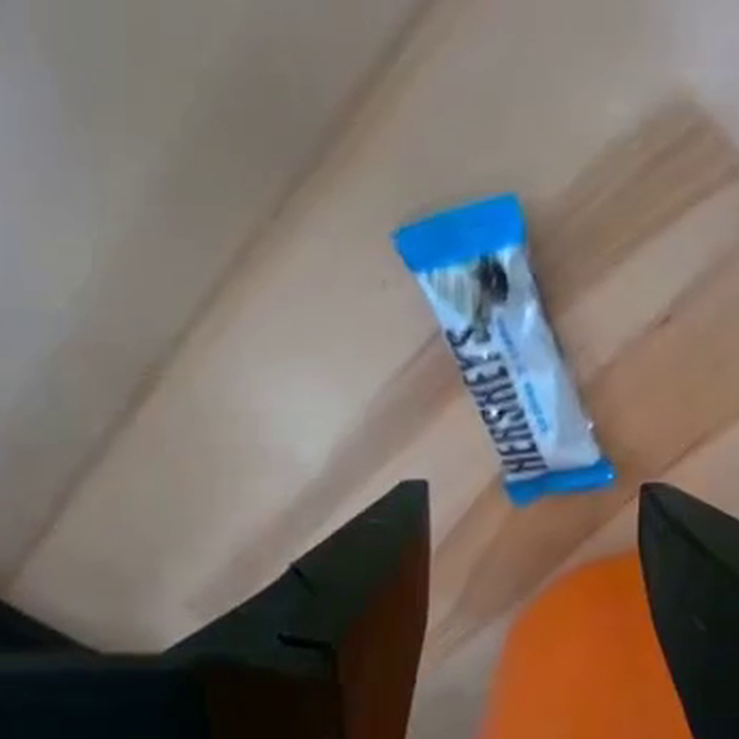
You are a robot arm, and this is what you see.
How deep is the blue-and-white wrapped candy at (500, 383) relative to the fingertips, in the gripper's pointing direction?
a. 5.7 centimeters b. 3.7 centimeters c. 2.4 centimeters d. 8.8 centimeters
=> d
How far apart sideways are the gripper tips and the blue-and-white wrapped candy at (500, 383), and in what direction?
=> 0.3 centimeters to the left.
